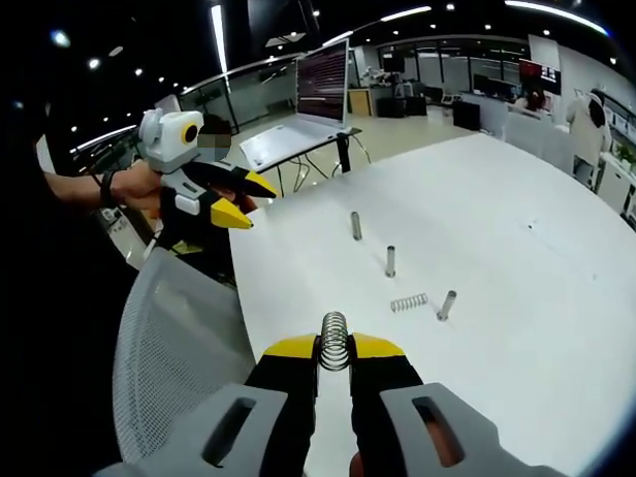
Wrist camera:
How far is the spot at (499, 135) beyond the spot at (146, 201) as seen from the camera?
About 248cm

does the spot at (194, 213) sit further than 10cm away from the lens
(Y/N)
Y

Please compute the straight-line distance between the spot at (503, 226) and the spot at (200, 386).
About 60cm

